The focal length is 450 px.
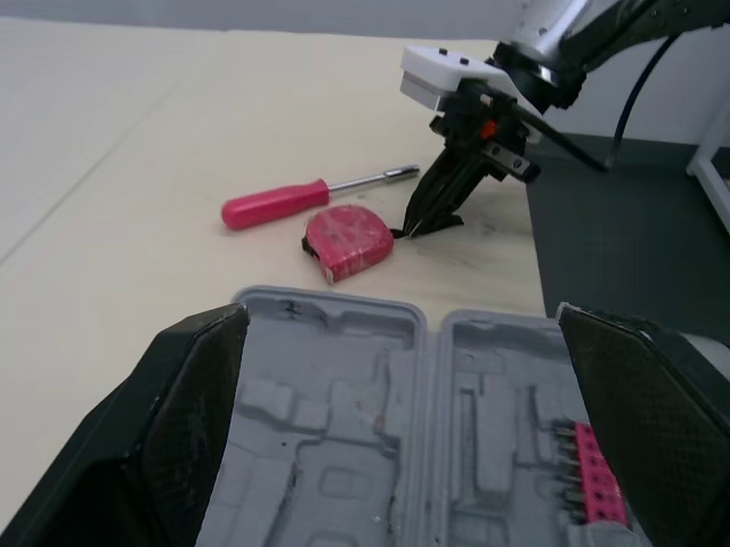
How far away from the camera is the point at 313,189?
35.6cm

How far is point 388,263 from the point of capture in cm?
32.0

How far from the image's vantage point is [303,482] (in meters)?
0.212

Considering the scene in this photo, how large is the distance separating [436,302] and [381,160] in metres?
0.167

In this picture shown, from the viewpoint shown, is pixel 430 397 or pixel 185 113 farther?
pixel 185 113

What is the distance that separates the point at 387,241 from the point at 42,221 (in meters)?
0.276

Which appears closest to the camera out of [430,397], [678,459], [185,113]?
[678,459]

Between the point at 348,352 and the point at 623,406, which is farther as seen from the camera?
the point at 348,352

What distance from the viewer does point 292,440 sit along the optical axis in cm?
22.4

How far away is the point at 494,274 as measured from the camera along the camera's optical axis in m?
0.312

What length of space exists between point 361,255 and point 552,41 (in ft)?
0.607

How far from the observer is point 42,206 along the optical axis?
0.366 meters

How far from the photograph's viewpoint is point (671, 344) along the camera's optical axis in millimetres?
69

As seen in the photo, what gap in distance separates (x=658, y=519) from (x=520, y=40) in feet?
0.980

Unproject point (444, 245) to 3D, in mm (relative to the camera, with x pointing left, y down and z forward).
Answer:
(-58, -22, 332)

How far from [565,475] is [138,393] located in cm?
21.0

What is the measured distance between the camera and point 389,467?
0.217 m

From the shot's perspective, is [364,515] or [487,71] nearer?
[364,515]

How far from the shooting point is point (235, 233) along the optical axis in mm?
343

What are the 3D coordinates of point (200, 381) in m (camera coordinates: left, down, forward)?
(0.026, 0.017, 0.071)

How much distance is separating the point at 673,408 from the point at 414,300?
0.762 ft

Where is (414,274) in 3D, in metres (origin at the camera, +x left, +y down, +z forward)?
(-0.034, -0.001, 0.313)

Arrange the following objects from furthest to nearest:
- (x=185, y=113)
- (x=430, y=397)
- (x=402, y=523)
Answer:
(x=185, y=113) > (x=430, y=397) > (x=402, y=523)
